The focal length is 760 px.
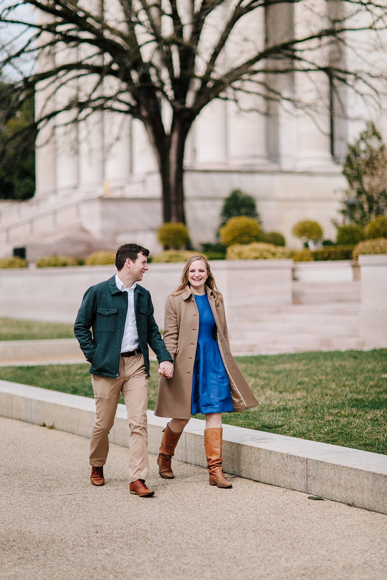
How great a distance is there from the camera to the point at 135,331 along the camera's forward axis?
639 cm

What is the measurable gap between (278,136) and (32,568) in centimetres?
3615

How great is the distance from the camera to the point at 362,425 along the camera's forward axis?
743 centimetres

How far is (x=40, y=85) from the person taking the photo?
45.7 m

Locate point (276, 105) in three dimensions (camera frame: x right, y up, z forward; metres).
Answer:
(4.06, 9.06, 37.47)

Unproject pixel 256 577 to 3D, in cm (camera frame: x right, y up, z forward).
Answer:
(36, -162, 429)

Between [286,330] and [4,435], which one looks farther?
[286,330]

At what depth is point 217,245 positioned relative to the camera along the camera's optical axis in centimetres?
2784

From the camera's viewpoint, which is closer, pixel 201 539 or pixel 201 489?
pixel 201 539

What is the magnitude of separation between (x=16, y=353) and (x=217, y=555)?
11835 millimetres

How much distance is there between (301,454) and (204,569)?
1884mm

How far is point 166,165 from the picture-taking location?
77.5 ft

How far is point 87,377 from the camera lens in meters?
11.9

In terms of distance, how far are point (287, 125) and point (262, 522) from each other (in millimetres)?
34526

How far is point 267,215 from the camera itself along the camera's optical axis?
3203cm

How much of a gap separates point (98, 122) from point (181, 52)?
3337 mm

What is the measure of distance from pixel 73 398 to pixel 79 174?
130 feet

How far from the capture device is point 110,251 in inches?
1006

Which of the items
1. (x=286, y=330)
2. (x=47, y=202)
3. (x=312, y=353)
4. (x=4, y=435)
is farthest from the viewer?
(x=47, y=202)

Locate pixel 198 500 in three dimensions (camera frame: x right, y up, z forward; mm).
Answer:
(40, -1636, 5926)

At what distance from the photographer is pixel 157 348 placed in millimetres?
6258

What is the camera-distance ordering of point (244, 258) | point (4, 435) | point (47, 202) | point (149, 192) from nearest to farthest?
point (4, 435), point (244, 258), point (149, 192), point (47, 202)
